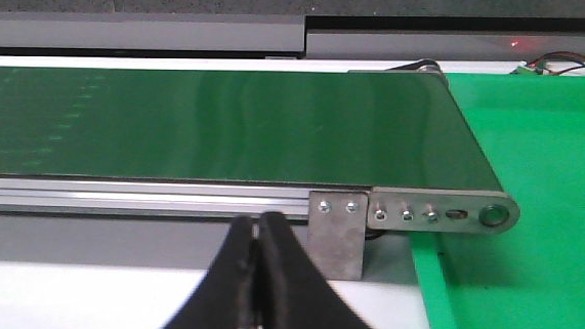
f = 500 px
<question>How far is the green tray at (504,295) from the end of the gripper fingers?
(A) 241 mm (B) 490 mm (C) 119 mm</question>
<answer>A</answer>
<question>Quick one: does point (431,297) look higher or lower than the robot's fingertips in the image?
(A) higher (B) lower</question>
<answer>B</answer>
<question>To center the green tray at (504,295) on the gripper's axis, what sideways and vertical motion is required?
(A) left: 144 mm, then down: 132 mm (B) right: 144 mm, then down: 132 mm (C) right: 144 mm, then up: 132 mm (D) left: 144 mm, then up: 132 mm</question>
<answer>B</answer>
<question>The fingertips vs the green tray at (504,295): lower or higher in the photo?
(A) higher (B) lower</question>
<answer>A</answer>
